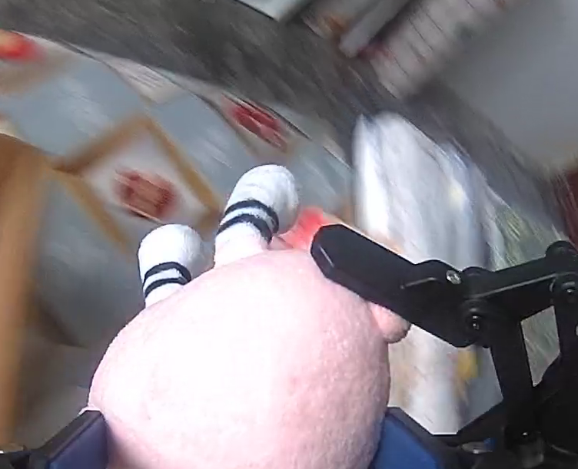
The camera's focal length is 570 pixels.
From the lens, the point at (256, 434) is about 0.12 m away.
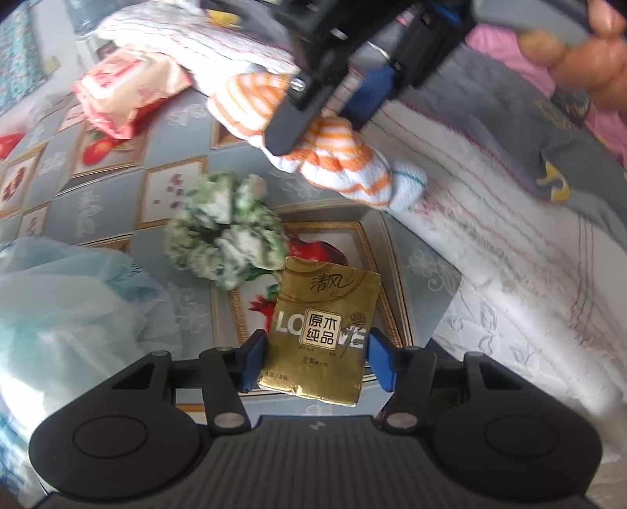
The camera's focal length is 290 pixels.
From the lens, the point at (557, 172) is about 0.19 m away.
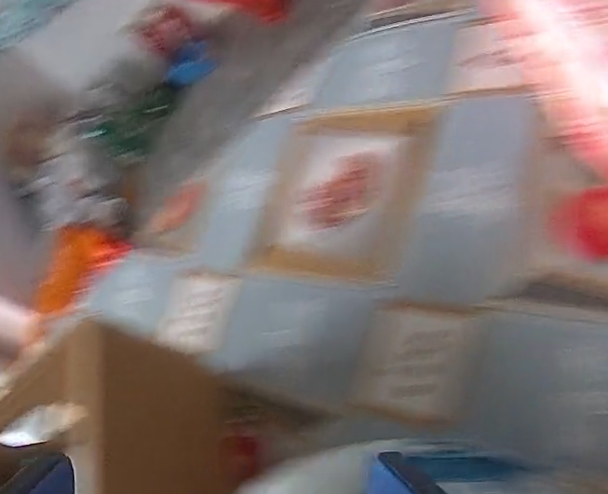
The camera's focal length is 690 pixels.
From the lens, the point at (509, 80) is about 0.42 m away.
